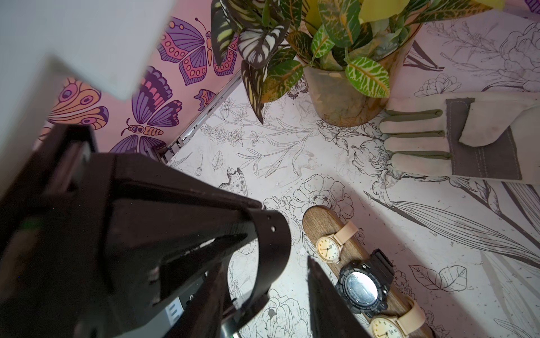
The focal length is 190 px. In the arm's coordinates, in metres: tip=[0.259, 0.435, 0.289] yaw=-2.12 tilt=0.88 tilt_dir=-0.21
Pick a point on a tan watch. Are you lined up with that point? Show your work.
Tan watch: at (328, 247)
Going straight down, the gripper lands at: (266, 274)
Gap right in the image ≈ 0.016 m
Gap up in the image ≈ 0.007 m
Image right, in the arm's axes = (cos(yaw), sin(yaw)) = (cos(-2.12), sin(-2.12)) = (-0.522, -0.853)
Image up, in the arm's axes = (-sin(yaw), cos(yaw)) = (0.853, -0.522)
Move = gap right × image right + gap up × image up = 0.016 × (-0.522, -0.853) + 0.007 × (0.853, -0.522) = (-0.002, -0.017) m
Goal = tip + move = (0.259, 0.435) + (-0.002, -0.017) = (0.257, 0.418) m
Length of the move = √((-0.002)² + (-0.017)²) = 0.017 m
Lined up (within 0.02 m)? 0.017 < 0.02, so yes
